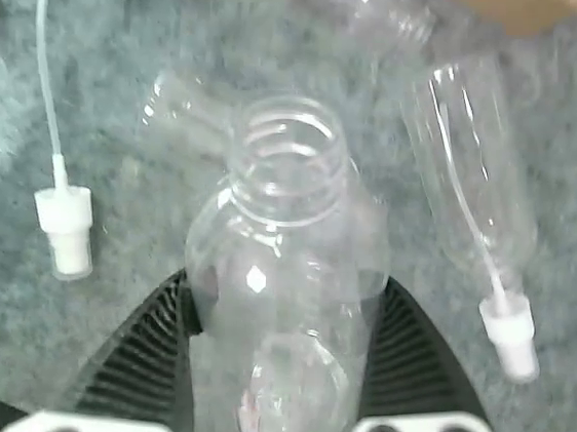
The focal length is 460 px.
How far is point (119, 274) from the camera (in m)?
0.234
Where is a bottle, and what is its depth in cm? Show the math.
Pixel: (453, 105)
Endpoints: (444, 64), (520, 380)
Size in pixels = √((520 - 444)² + (380 - 64)²) = 325 px
True size ≈ 16.8 cm
Depth = focal length · true size / size in pixels = 460 · 16.8 / 325 = 23.8 cm
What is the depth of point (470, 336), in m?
0.242
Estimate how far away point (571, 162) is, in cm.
22.6
